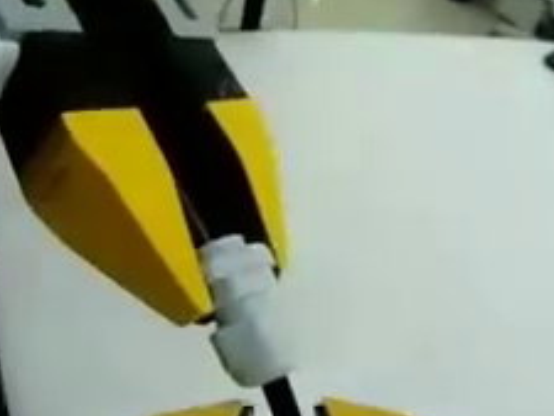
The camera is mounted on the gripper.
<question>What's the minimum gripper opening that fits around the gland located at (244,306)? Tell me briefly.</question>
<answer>Best guess: 15 mm.</answer>
